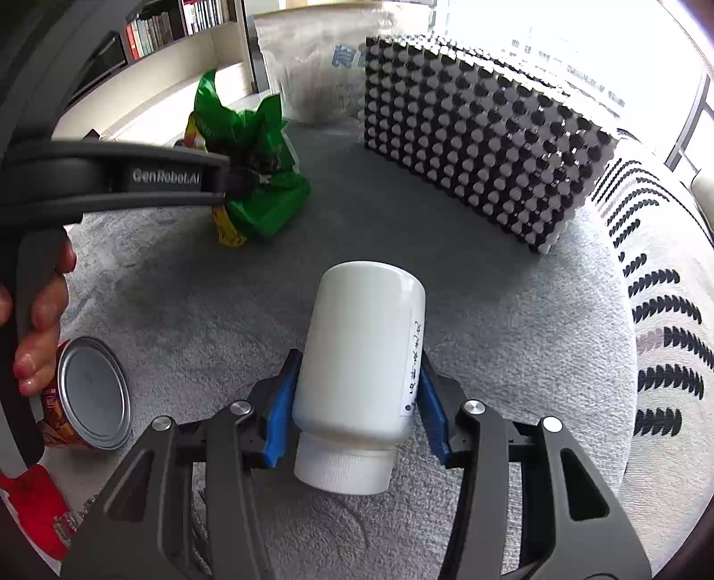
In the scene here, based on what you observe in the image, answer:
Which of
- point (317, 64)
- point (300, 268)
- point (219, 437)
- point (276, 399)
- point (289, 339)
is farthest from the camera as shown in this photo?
point (317, 64)

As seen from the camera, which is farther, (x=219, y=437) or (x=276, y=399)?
(x=276, y=399)

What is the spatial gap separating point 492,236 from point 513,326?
6.4cm

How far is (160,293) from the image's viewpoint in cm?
13.9

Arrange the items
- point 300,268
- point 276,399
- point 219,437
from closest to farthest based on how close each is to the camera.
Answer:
1. point 219,437
2. point 276,399
3. point 300,268

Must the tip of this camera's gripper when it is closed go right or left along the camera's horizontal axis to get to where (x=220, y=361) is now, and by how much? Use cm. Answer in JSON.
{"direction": "left", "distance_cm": 6.9}

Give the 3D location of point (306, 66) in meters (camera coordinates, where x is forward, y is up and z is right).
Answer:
(0.197, 0.211, -0.048)

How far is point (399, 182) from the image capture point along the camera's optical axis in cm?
18.7

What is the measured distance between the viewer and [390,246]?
15.7 centimetres

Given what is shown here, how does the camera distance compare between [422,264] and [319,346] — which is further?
[422,264]

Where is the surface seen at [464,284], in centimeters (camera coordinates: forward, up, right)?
(14.4, 0.2, 6.0)

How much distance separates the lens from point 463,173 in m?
0.177

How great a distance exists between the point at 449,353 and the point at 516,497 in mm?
85

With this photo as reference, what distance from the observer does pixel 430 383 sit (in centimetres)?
9.2

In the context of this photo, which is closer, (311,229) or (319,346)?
(319,346)

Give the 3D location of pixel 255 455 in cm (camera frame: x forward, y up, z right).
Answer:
(6.2, -4.6, -2.8)

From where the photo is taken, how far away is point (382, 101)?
184 mm

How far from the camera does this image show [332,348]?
88 millimetres

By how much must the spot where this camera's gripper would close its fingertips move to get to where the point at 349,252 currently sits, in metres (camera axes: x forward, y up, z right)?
(0.024, 0.056, -0.005)

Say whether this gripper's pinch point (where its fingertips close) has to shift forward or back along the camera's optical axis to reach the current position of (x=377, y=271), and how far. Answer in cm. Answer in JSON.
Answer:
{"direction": "back", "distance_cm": 3.4}

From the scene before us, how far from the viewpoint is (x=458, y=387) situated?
0.294ft

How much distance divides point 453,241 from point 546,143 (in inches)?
3.55

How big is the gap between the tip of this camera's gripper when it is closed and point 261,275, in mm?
71

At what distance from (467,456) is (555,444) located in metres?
0.027

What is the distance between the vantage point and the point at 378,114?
0.196 metres

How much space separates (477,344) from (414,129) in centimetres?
16.0

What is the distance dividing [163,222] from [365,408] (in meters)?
0.198
